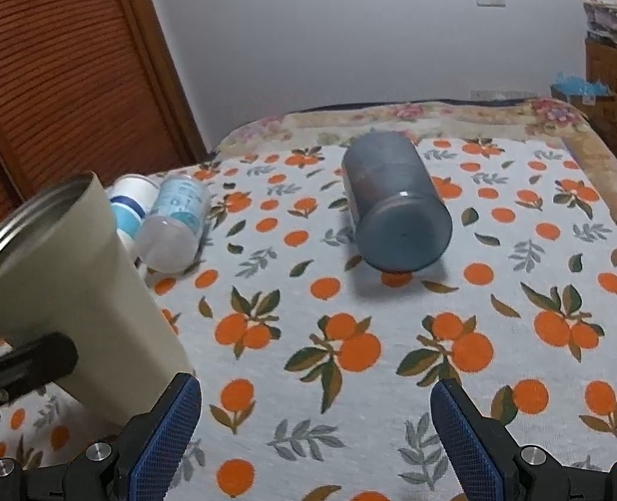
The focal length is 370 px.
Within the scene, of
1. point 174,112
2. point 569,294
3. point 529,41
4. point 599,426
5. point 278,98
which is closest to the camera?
point 599,426

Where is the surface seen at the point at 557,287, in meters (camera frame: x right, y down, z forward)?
(0.163, 0.021, 0.198)

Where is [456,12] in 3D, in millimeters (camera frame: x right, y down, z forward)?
(814, -1365, 1613)

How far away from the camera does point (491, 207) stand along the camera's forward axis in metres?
0.278

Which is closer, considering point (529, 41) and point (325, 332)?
point (325, 332)

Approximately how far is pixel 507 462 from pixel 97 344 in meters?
0.158

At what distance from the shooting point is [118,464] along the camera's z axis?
6.6 cm

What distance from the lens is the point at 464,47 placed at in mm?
1734

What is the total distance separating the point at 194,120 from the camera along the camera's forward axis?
2342 millimetres

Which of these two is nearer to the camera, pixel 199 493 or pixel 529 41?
pixel 199 493

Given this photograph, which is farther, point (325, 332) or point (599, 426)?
point (325, 332)

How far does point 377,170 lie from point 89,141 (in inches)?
41.41

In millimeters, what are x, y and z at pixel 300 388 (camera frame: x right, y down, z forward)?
(-4, 76, 191)

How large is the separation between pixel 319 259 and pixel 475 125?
41.78 inches

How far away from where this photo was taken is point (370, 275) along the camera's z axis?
0.817ft

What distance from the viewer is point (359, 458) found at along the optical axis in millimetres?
152

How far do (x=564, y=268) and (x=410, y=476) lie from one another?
0.575ft

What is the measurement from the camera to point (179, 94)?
219.1 cm

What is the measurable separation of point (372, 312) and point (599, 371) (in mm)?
146

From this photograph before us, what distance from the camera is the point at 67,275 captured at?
0.384ft

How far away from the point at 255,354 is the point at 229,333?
2.9 centimetres

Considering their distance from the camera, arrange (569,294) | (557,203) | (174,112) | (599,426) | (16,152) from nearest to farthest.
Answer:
(599,426), (569,294), (557,203), (16,152), (174,112)

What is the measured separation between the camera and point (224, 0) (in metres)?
1.831
